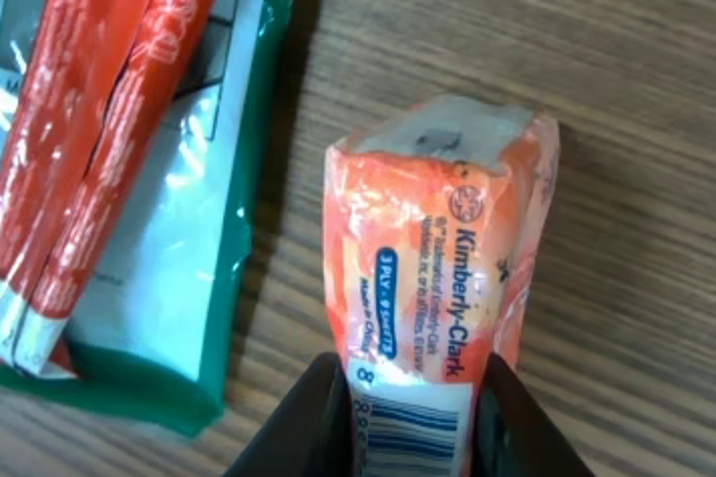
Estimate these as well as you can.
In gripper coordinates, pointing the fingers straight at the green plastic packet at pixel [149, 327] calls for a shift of 6cm left and 3cm down.
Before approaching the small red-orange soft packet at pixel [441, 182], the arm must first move 0cm right and 4cm up.
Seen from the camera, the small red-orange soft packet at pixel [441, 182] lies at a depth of 8cm.
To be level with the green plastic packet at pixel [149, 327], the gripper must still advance 4cm.
